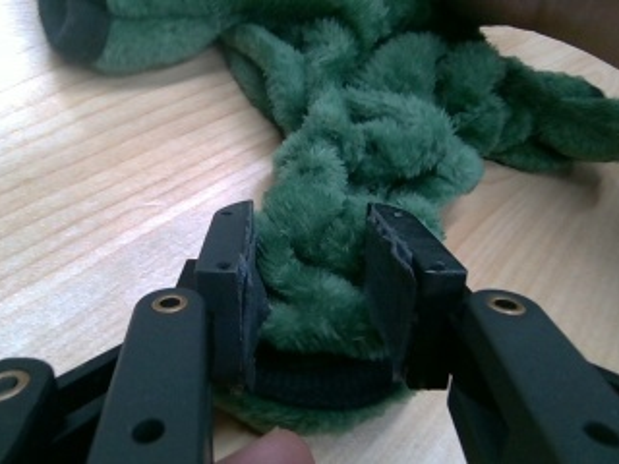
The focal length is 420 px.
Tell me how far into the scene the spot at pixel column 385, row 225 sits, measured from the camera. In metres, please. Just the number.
0.092
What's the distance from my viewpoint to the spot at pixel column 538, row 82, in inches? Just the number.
7.4
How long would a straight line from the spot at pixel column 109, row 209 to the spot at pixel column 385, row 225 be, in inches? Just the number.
2.8
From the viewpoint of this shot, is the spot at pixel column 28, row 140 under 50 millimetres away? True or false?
false
